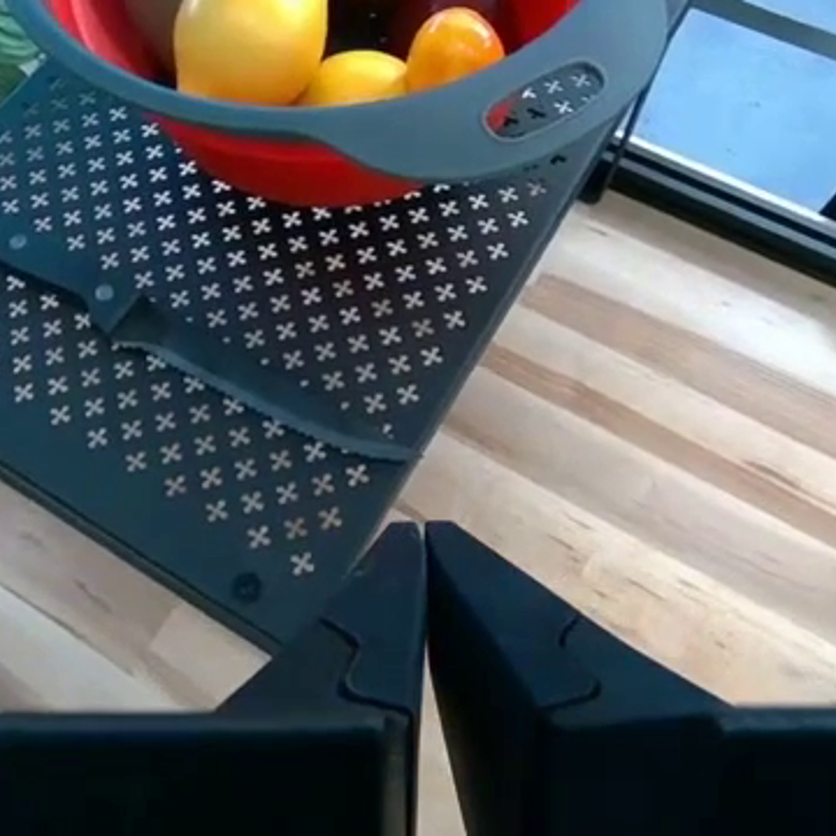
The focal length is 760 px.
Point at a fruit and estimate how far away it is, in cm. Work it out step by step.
Location: (249, 42)
Opposite edges: (175, 52), (321, 52)
Apparent size = 321 - 175 = 146 px
Actual size ≈ 4.4 cm
Depth = focal length * actual size / apparent size = 760 * 4.4 / 146 = 22.9 cm
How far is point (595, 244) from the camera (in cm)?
42.9
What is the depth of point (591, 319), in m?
0.411
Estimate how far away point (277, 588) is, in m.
0.225
